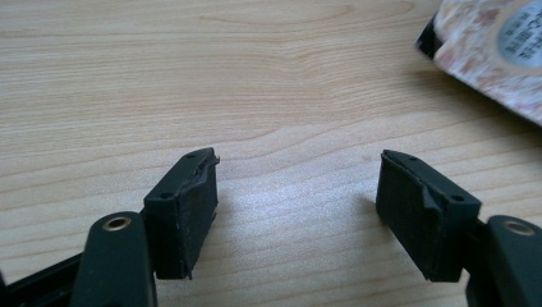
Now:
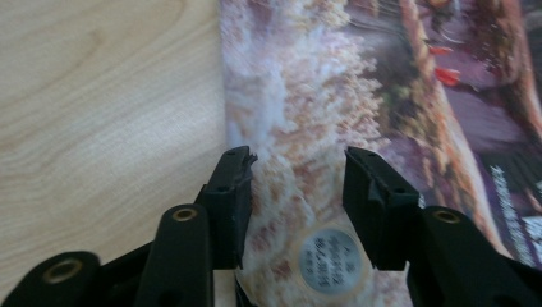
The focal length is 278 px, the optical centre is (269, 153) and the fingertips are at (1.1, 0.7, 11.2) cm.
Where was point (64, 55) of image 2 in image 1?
[325, 11]
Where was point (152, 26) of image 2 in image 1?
[390, 10]
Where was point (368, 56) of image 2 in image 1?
out of view
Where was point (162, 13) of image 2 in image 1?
[397, 6]
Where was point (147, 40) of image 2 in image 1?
[385, 15]
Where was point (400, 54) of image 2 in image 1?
out of view
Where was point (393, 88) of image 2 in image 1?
out of view
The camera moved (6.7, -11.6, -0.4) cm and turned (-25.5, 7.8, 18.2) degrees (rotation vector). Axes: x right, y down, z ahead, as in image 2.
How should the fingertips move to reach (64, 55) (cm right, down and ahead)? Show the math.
In image 1: (325, 11)
Lens distortion: small
With the camera's turn undone = (325, 11) rotated by (25.5, -7.8, -18.2) degrees = (209, -216)
Shift in y = -216 - 55 = -271 px
Pixels from centre = -216 - 153 = -369 px
Depth = (focal length * move down - pixels from centre * move ahead) / shift = (278 * (-11.6) - (-369) * (-0.4)) / (-271) = (-3224.8 - 147.6) / (-271) = -3372.4 / (-271) = 12.4 cm
Right of the camera ≈ -9.3 cm
Down from the camera ≈ -4.4 cm
Offset = (right, down, depth) - fingertips = (-9.3, -4.4, 12.4) - (1.1, 0.7, 11.2) = (-10.4, -5.1, 1.2) cm
If I closed now, would that point be between the fingertips? no
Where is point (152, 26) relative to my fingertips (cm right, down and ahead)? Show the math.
In image 1: (390, 10)
Lens distortion: small
With the camera's turn undone = (390, 10) rotated by (25.5, -7.8, -18.2) degrees = (298, -242)
Shift in y = -242 - 26 = -268 px
Pixels from centre = -242 - 153 = -395 px
Depth = (focal length * move down - pixels from centre * move ahead) / shift = (278 * (-11.6) - (-395) * (-0.4)) / (-268) = (-3224.8 - 158) / (-268) = -3382.8 / (-268) = 12.6 cm
Right of the camera = (x - centre x) * depth / focal length = (152 - 269) * 12.6 / 278 = -5.3 cm
Down from the camera = (y - centre y) * depth / focal length = (26 - 153) * 12.6 / 278 = -5.8 cm
Offset = (right, down, depth) - fingertips = (-5.3, -5.8, 12.6) - (1.1, 0.7, 11.2) = (-6.4, -6.5, 1.4) cm
If I closed now, would that point be between the fingertips? no
